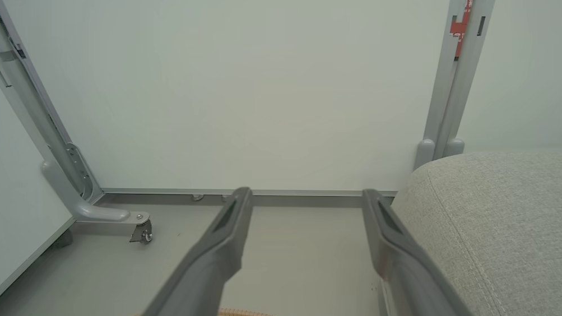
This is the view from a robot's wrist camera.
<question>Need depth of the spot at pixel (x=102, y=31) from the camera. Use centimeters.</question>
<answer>64.0 cm</answer>
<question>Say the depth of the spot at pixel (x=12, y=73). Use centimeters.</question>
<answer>65.9 cm</answer>
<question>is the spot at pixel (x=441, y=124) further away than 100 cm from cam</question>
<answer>no</answer>
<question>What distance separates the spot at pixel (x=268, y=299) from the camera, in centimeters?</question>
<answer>58.4 cm</answer>
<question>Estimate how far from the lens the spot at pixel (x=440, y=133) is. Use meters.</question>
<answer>0.644 m</answer>
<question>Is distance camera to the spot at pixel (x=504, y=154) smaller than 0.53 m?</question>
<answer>yes</answer>
